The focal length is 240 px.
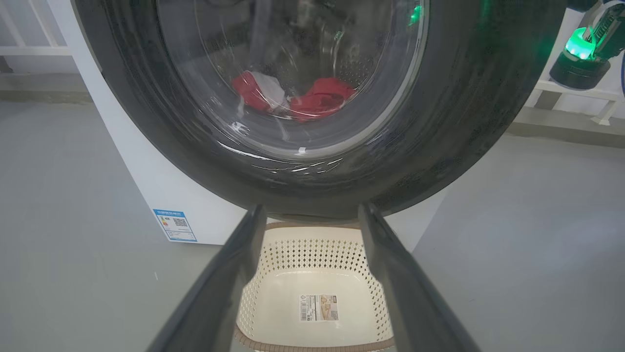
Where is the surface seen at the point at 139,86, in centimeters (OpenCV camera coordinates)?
(-23.6, -13.9, 31.0)

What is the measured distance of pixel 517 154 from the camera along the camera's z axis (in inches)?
42.12

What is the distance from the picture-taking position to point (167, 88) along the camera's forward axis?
32.4cm

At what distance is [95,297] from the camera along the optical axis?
1.640ft

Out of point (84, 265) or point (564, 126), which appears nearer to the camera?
point (84, 265)

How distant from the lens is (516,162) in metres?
1.017

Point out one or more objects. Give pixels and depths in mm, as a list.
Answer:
- clothes [317,98]: 429 mm

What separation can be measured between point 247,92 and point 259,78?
0.110ft

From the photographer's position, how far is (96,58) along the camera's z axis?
272mm

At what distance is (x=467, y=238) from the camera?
26.91 inches

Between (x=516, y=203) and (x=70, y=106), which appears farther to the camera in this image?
(x=70, y=106)

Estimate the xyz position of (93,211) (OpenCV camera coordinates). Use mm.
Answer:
(-656, 66, 680)

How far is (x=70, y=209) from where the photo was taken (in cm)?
67.7

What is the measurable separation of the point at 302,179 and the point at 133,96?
26.5cm

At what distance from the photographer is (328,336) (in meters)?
0.472

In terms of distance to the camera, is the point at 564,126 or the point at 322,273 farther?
the point at 564,126

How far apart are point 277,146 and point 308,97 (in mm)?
112

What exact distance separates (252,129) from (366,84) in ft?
0.650
